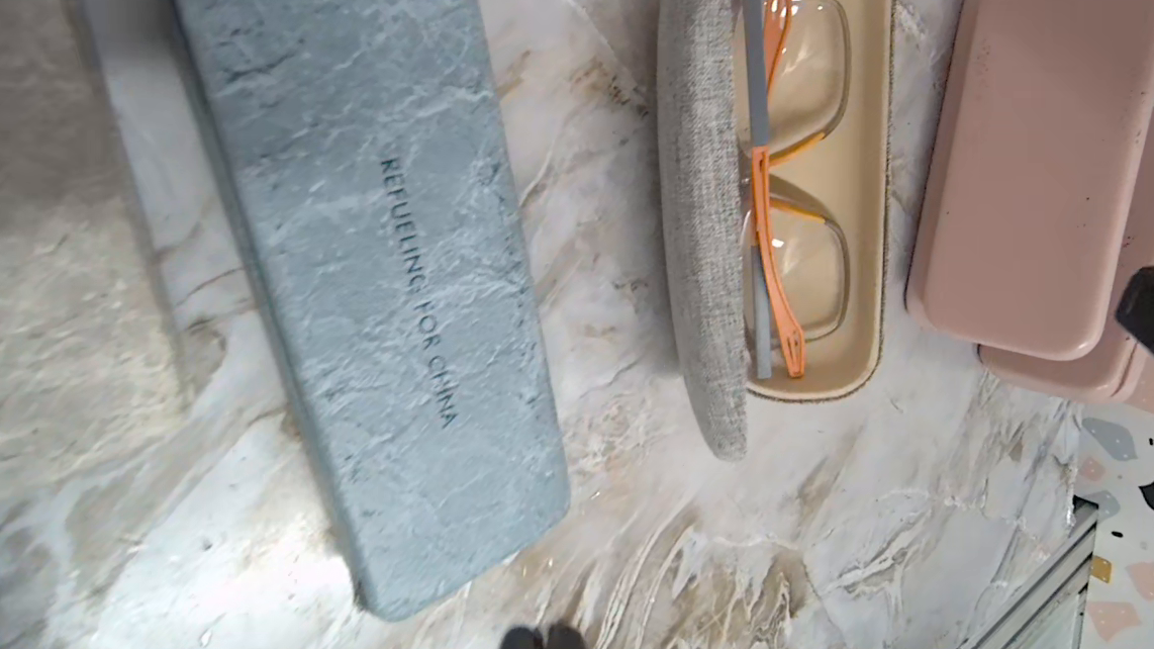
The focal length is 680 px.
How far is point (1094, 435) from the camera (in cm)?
55.1
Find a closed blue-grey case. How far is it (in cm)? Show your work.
Position in the image: (367, 256)
Edges: (253, 293), (522, 236)
Size in the image = √((522 - 253)² + (293 - 236)²) = 275 px
Real size ≈ 6.4 cm
Distance from the camera = focal length × real size / size in the image = 680 × 6.4 / 275 = 15.8 cm
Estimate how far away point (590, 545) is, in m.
0.256
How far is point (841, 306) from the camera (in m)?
0.265
